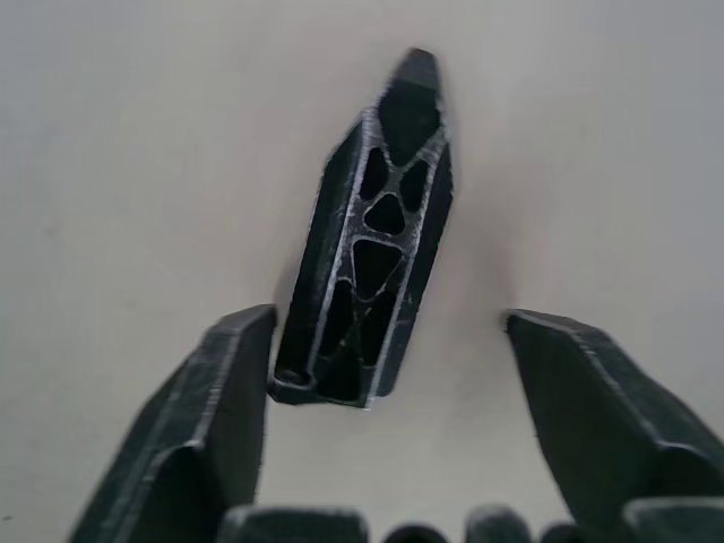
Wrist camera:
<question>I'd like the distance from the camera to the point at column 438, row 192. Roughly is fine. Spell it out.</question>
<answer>Nine centimetres</answer>
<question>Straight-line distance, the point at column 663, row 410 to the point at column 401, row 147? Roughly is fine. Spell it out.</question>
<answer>Six centimetres</answer>
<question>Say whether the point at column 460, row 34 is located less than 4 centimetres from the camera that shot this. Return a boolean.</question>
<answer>False</answer>
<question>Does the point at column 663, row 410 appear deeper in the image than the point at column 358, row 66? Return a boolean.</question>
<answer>False</answer>
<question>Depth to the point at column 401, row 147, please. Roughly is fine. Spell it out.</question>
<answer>Nine centimetres</answer>
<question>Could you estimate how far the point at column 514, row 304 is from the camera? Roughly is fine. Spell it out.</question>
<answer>Ten centimetres</answer>
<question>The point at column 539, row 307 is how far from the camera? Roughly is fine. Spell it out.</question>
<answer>Ten centimetres</answer>
